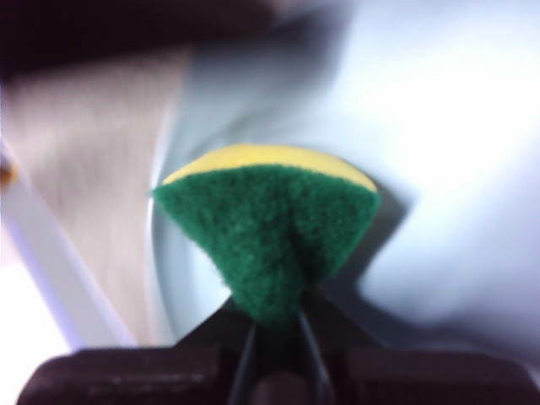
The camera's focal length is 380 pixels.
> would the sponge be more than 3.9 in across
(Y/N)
N.
